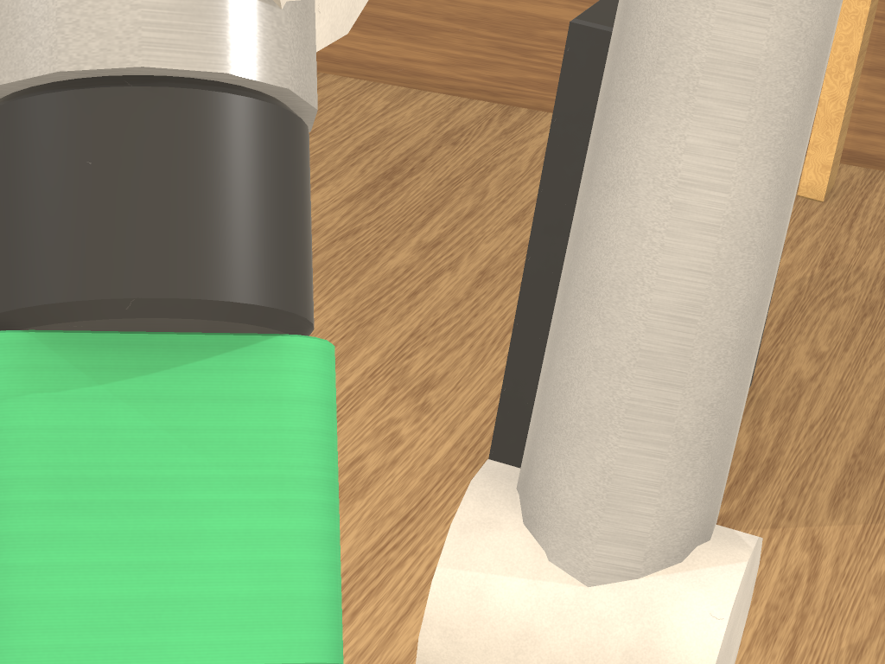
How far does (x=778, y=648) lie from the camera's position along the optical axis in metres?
2.54

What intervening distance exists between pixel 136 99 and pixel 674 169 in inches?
12.46

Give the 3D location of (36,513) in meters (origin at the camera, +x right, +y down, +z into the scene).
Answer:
(-0.071, 0.032, 0.398)

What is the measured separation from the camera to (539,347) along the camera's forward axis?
273.0 cm

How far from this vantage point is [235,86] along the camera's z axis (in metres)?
0.41

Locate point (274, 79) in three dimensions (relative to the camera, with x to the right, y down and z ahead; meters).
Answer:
(-0.031, -0.046, 0.414)

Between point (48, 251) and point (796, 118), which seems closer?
point (48, 251)

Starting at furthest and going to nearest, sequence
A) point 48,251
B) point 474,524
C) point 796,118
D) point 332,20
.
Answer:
1. point 474,524
2. point 796,118
3. point 332,20
4. point 48,251

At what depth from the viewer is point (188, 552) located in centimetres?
40.4

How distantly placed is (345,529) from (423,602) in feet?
0.56

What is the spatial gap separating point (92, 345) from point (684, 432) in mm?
344

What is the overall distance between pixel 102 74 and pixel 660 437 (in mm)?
349

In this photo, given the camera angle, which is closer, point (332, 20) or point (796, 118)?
point (332, 20)

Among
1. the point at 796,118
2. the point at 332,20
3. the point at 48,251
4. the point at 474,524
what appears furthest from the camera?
the point at 474,524

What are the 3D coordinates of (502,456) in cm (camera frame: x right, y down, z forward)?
(7.4, 15.4, 279.5)

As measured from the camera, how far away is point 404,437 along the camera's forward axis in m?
2.89

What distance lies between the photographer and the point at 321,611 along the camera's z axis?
16.17 inches

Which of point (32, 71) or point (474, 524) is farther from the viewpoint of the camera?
point (474, 524)

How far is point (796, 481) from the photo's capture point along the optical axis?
2.96m

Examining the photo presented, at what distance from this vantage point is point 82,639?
39.6cm

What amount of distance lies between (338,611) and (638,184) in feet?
1.01

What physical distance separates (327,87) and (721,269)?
3.54 metres

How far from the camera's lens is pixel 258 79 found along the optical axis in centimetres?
41.1
